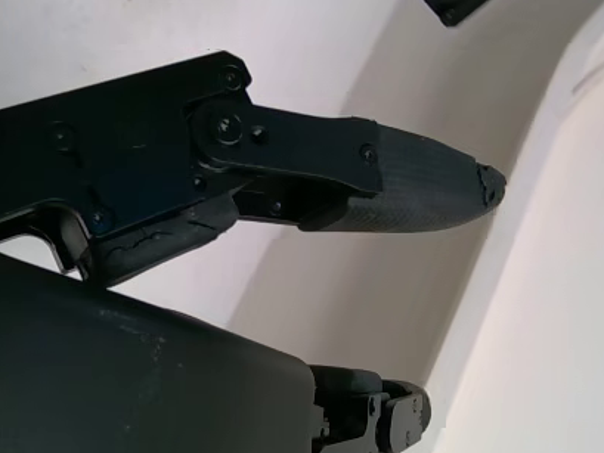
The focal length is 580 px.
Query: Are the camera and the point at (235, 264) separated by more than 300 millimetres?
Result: yes
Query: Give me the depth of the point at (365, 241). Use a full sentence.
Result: The camera's distance to the point at (365, 241) comes out to 675 millimetres.
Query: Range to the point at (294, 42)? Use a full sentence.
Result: The distance between the lens and the point at (294, 42) is 481 millimetres.
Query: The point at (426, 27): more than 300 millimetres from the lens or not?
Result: yes
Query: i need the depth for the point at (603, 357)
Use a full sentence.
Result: The estimated depth of the point at (603, 357) from the camera is 676 millimetres.
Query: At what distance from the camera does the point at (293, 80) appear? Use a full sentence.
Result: The estimated depth of the point at (293, 80) from the camera is 512 millimetres.
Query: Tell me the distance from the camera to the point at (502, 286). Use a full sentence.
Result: The camera sees the point at (502, 286) at a depth of 700 millimetres.
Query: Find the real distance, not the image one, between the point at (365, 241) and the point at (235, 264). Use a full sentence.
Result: The estimated distance from the point at (235, 264) to the point at (365, 241) is 168 millimetres.
